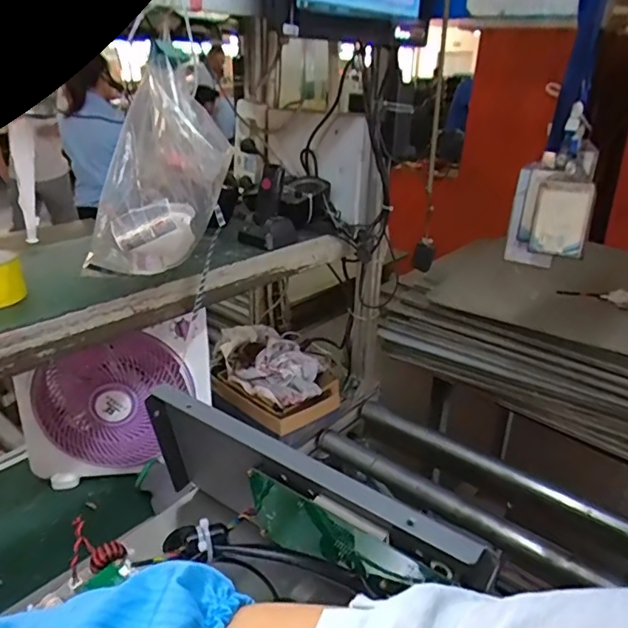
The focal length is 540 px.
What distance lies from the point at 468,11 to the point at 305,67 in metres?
0.333

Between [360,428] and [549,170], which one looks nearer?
[549,170]

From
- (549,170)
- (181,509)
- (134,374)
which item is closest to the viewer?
(181,509)

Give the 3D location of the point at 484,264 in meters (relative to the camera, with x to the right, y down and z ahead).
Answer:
(0.396, -0.116, 1.253)

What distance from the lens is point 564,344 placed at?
104.4 centimetres

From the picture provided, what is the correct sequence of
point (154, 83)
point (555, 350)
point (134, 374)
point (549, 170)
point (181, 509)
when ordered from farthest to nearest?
point (555, 350)
point (134, 374)
point (549, 170)
point (154, 83)
point (181, 509)

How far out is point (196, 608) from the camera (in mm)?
239

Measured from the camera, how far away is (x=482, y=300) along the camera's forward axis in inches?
50.79

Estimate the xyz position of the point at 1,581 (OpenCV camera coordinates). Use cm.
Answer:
(-45.9, 39.3, 79.2)

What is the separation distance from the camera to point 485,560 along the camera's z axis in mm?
324

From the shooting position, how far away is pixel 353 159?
1.115 m

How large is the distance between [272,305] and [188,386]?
55.1cm

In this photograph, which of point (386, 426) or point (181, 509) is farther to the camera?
point (386, 426)

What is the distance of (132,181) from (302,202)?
1.490ft

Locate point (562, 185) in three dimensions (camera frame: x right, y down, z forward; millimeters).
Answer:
(377, -196, 819)

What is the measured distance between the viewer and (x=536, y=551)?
2.937 feet

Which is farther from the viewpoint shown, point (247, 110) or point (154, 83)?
point (247, 110)

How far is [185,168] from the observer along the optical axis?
2.323ft

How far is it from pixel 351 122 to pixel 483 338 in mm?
534

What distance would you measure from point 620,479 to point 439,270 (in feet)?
2.484

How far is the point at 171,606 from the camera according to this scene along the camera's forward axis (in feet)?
0.778

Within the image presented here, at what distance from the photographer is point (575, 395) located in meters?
1.088

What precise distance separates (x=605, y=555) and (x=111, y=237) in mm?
1037
